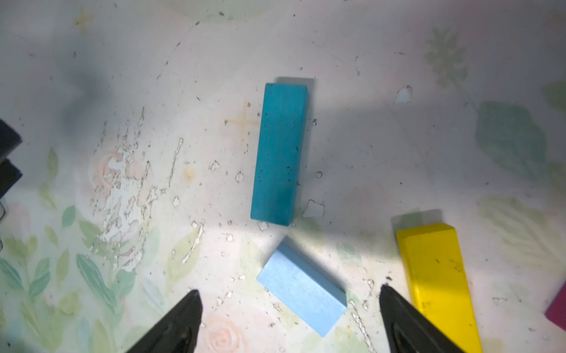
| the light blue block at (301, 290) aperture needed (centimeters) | 3.6 |
